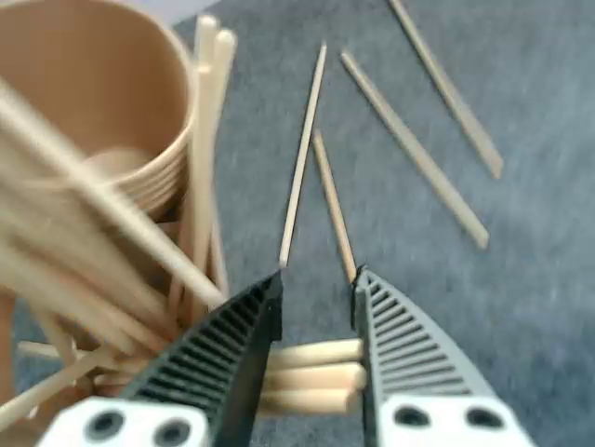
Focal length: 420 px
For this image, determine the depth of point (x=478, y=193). 272 mm
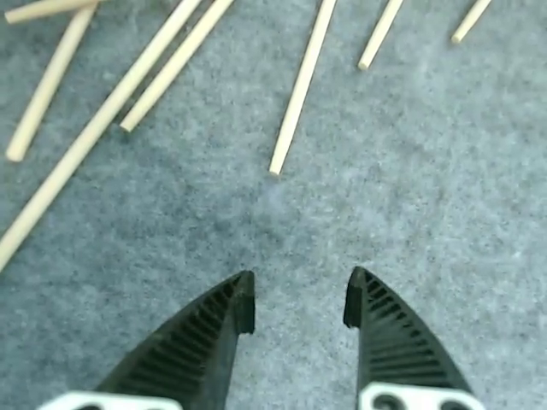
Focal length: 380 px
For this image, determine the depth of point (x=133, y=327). 148 mm
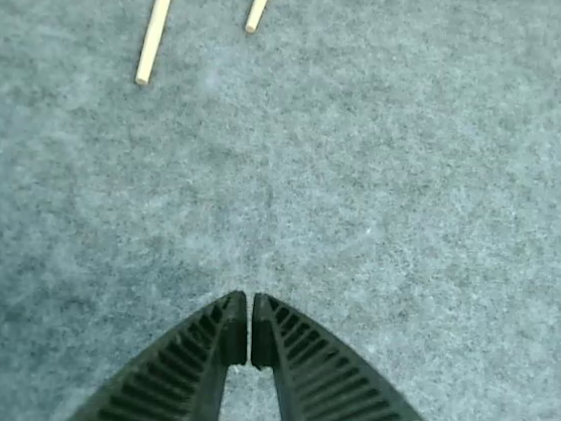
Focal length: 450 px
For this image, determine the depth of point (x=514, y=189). 215 mm
